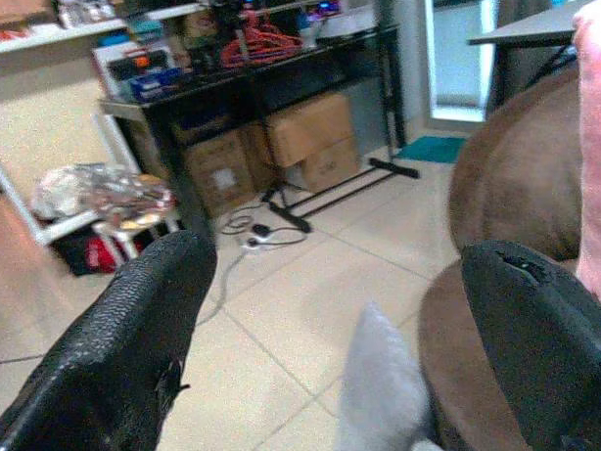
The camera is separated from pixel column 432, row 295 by 73.7 centimetres.
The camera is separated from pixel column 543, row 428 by 7.2 centimetres.
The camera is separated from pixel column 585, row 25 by 34.0 centimetres.
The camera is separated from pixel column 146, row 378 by 6.7 centimetres.
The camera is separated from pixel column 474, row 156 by 71.4 centimetres.
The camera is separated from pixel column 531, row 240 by 71.5 centimetres.
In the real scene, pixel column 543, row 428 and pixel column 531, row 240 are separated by 74.5 centimetres, point to point.
